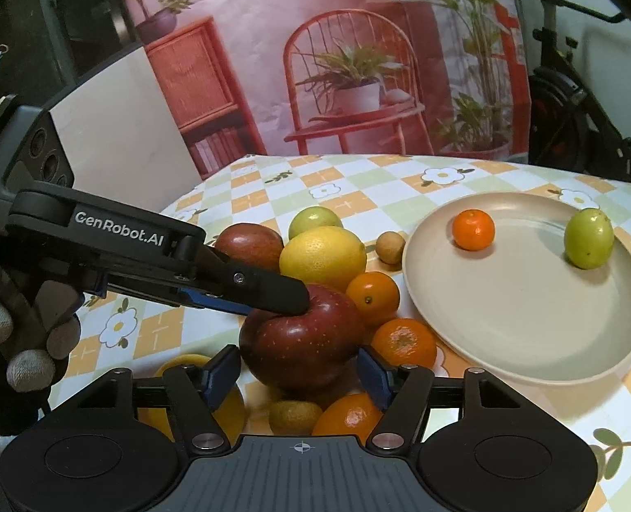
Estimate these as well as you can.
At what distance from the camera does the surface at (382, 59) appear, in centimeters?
76.5

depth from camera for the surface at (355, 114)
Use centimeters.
85.3

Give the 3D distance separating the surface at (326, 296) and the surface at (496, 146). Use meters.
1.168

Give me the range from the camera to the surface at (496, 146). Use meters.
0.971

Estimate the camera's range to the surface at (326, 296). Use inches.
5.6

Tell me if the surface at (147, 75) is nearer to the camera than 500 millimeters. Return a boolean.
False

